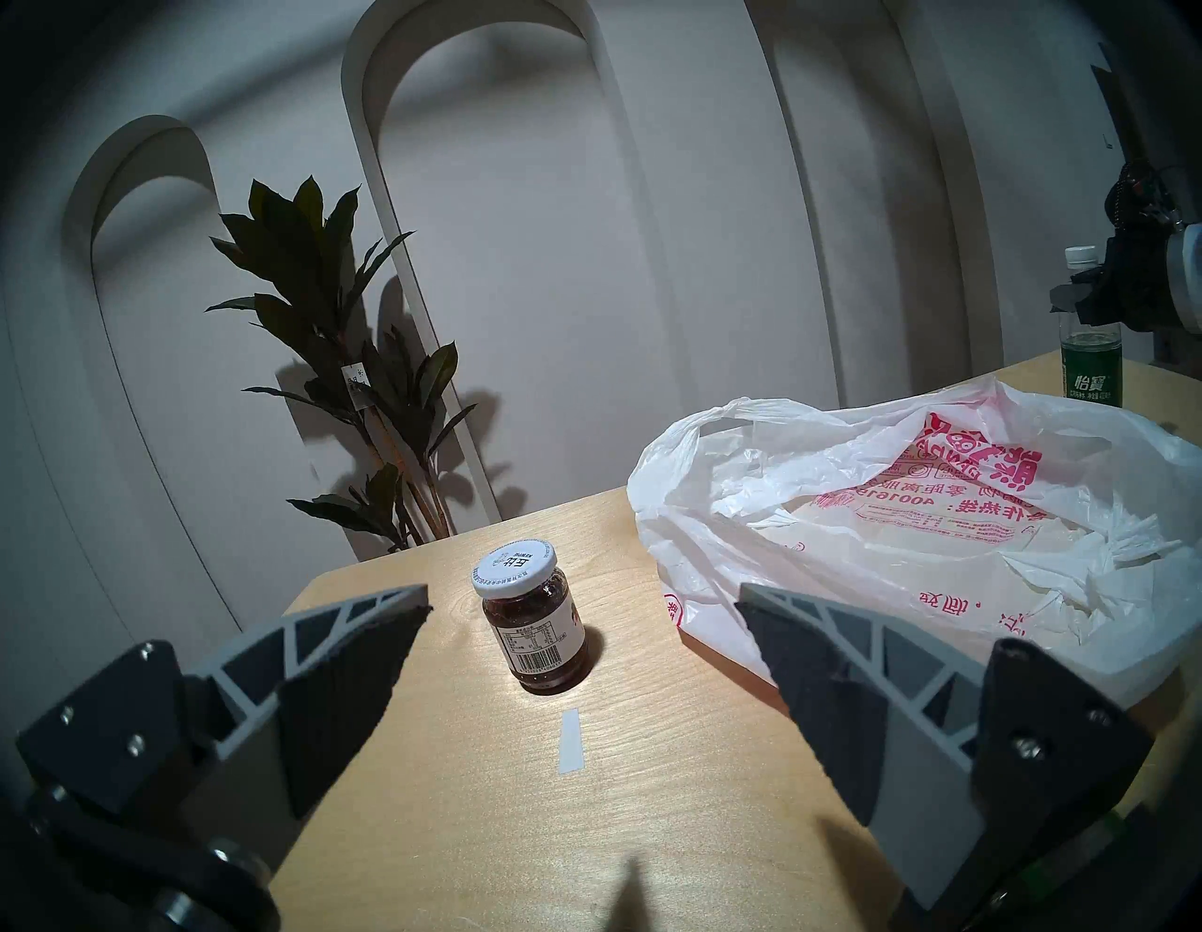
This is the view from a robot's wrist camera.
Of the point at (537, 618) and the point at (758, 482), the point at (537, 618) is higher.
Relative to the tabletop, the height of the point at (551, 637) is four centimetres.
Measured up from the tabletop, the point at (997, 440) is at three centimetres.
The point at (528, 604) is seven centimetres above the tabletop.
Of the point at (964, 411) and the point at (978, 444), the point at (964, 411) is higher.
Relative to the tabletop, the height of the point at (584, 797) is zero centimetres.
